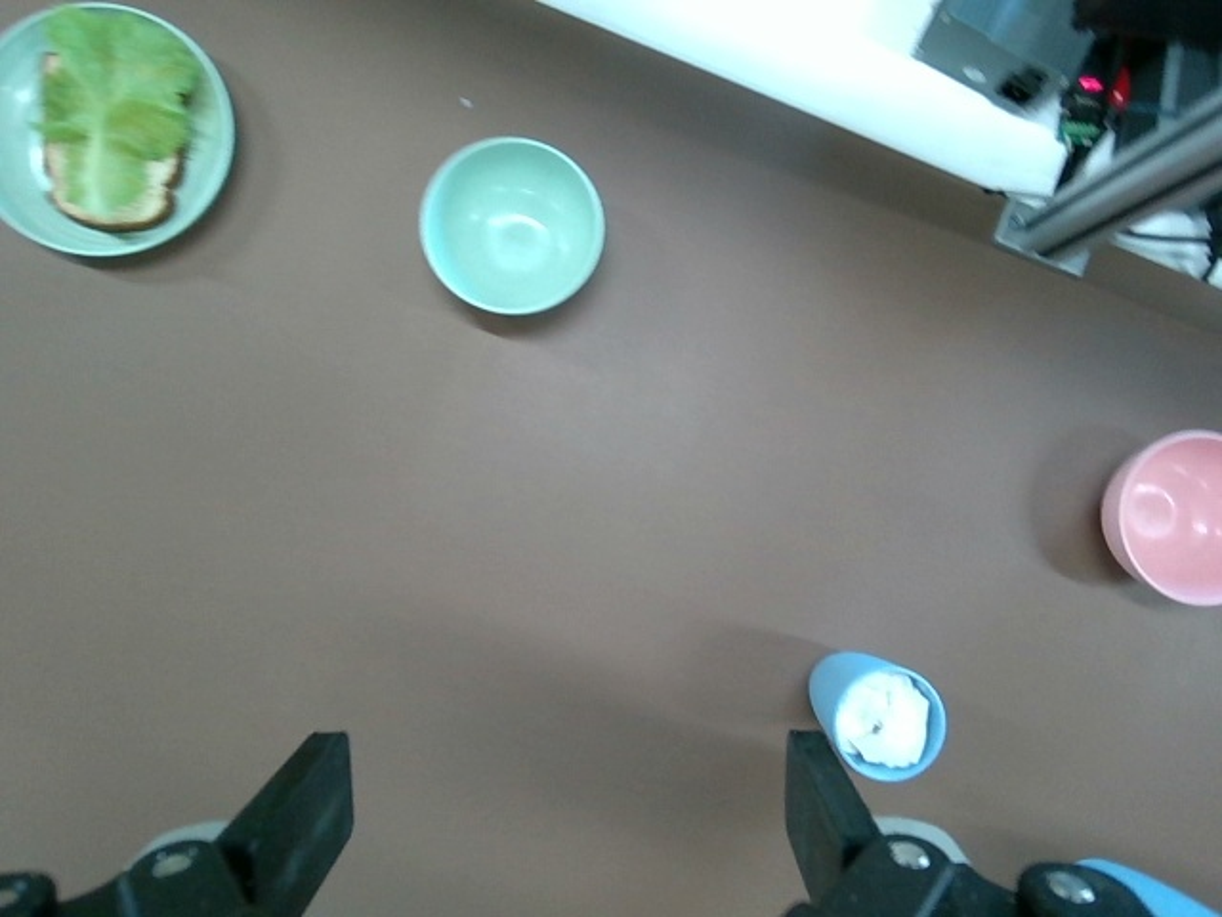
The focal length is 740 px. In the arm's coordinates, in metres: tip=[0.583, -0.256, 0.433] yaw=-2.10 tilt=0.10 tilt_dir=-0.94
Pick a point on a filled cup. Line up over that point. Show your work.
Filled cup: at (879, 715)
Spot straight below the gripper: (585, 542)
Offset right in the picture ~ 0.215 m
Offset up in the picture ~ -0.126 m
Picture right, in the arm's axes = (cos(yaw), sin(yaw)) = (cos(-2.10), sin(-2.10)) = (-0.505, -0.863)
Picture up, in the arm's axes = (-sin(yaw), cos(yaw)) = (0.863, -0.505)
Move = offset right * picture right + offset up * picture up = 0.215 * (-0.505, -0.863) + (-0.126) * (0.863, -0.505) = (-0.217, -0.122) m
Goal = tip + move = (0.583, -0.256) + (-0.217, -0.122) = (0.366, -0.378) m
Distance to move = sqrt((-0.217)**2 + (-0.122)**2) = 0.249 m
Lined up already (within 0.02 m)? 0.249 >= 0.02, so no
